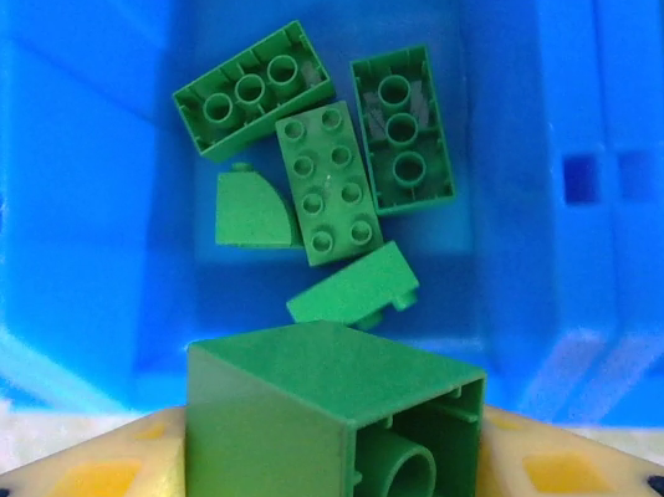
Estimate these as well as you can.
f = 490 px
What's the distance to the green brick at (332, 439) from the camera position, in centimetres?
6.1 cm
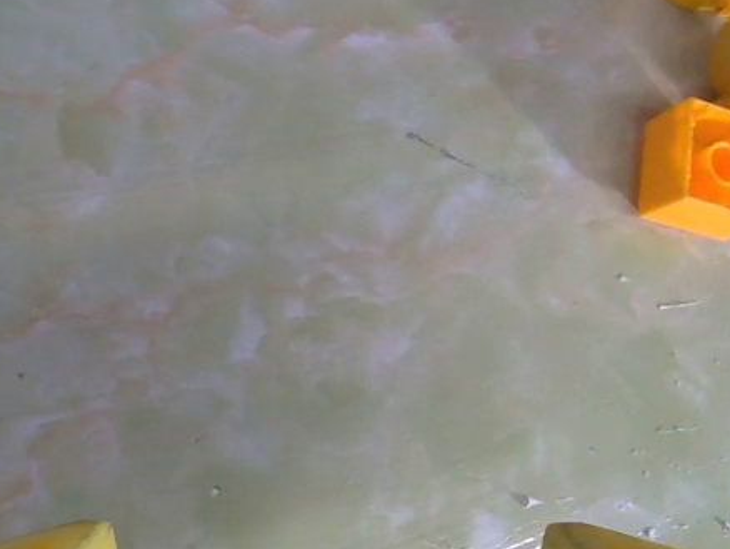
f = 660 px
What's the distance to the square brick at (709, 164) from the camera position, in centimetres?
19.7 cm
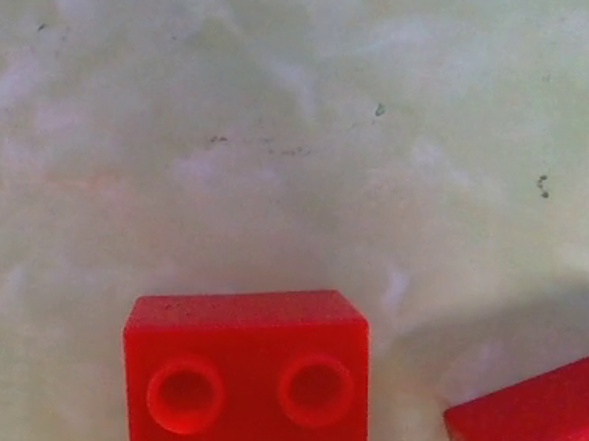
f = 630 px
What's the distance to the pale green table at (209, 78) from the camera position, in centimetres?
9.3 cm
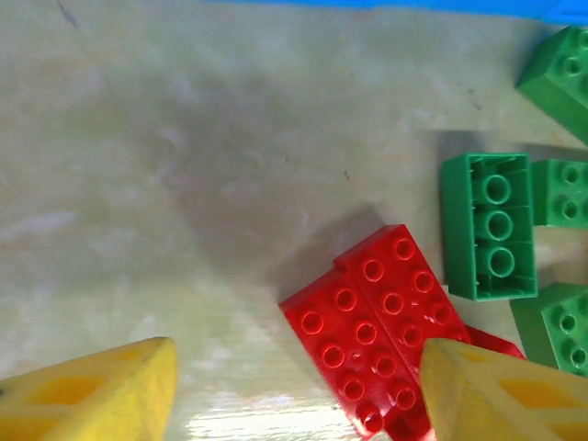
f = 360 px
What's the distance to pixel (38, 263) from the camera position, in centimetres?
14.5 cm
